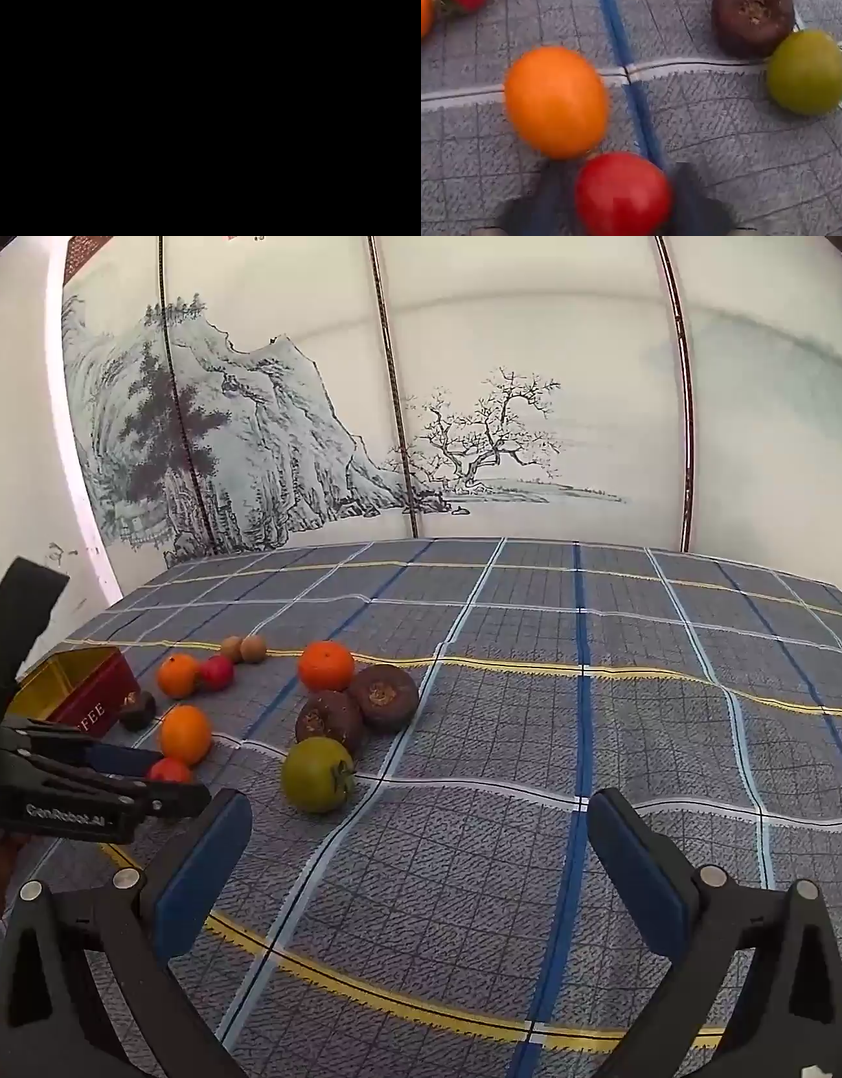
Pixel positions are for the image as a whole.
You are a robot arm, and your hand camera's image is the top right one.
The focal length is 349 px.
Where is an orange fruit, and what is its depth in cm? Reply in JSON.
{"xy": [556, 101], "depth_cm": 10.7}
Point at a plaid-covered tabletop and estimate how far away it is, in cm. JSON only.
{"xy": [726, 149], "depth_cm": 13.4}
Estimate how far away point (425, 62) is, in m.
0.148
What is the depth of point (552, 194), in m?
0.098
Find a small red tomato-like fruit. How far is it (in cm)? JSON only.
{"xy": [624, 200], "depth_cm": 9.8}
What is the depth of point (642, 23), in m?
0.165
